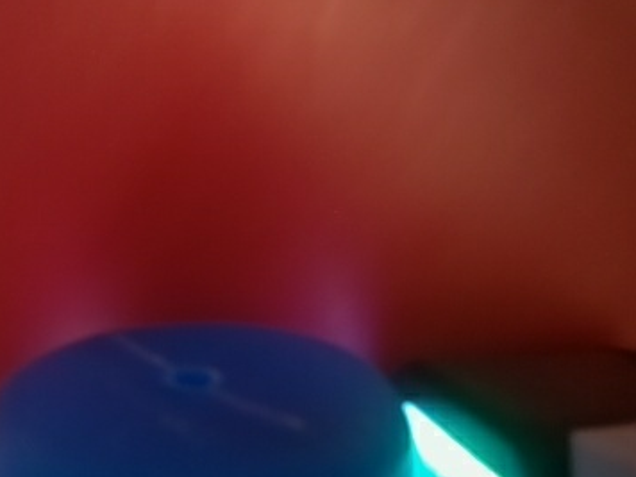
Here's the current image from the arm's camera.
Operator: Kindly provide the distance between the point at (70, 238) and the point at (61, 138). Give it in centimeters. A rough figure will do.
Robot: about 1 centimeter
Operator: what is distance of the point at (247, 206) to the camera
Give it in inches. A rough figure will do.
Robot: about 3 inches
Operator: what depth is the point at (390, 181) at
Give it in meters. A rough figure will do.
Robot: about 0.07 meters
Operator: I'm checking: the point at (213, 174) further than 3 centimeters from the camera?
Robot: yes
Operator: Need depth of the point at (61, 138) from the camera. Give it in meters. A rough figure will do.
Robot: about 0.06 meters
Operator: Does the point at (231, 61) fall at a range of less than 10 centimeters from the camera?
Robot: yes
